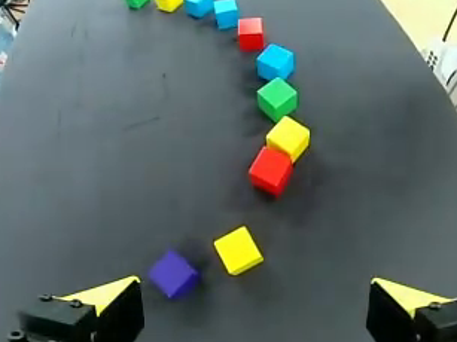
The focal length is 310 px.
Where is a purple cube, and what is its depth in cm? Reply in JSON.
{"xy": [173, 274], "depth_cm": 25.4}
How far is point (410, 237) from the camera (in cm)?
27.0
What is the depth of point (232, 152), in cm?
32.6
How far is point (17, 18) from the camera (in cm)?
159.5
